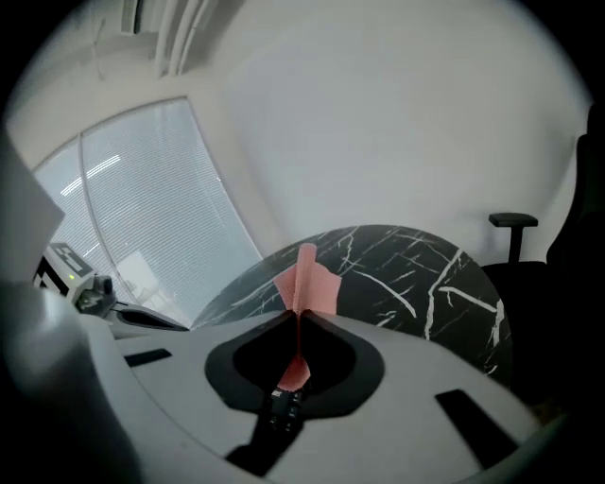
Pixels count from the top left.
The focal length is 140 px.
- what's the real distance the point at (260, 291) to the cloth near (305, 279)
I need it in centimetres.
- around 36.4 centimetres
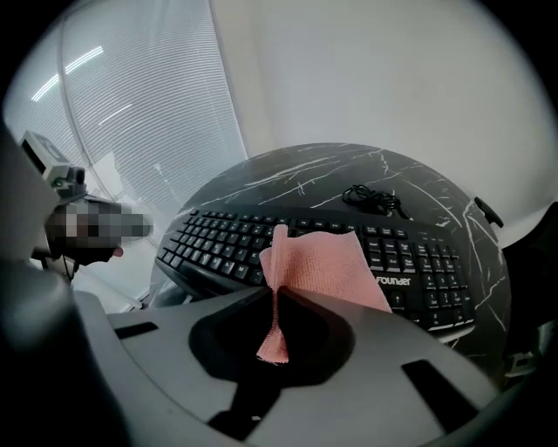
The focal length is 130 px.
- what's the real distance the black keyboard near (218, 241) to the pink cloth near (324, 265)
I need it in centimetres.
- around 13.8 centimetres
